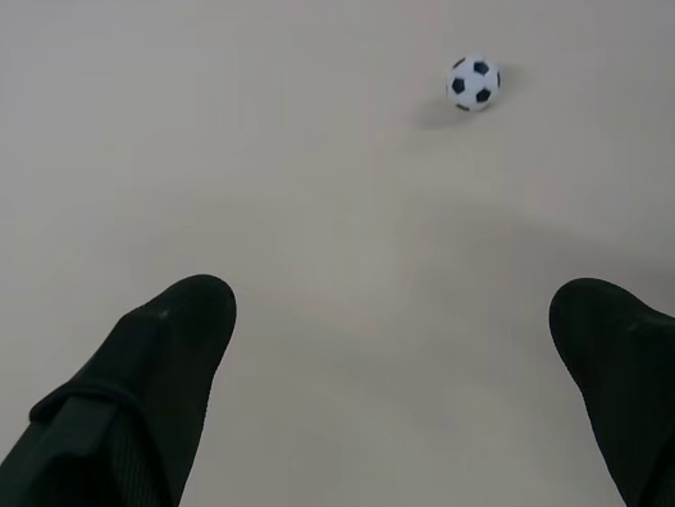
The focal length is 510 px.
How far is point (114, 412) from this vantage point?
62mm

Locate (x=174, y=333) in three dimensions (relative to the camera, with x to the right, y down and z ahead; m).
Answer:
(-0.024, 0.012, 0.077)

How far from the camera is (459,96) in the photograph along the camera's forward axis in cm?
24.5

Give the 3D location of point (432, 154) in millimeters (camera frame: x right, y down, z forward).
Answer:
(44, -46, 233)

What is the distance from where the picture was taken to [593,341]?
8.7 cm

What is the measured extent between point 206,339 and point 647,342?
71 mm

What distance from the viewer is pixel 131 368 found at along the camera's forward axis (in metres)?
0.067

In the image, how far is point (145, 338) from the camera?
0.238 feet

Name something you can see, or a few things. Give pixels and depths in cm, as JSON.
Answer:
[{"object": "soccer ball", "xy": [474, 82], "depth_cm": 24.3}]

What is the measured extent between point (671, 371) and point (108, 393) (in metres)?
0.075

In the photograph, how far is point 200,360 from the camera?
3.41 inches

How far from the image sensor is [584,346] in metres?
0.090

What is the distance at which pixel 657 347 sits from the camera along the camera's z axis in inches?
2.74
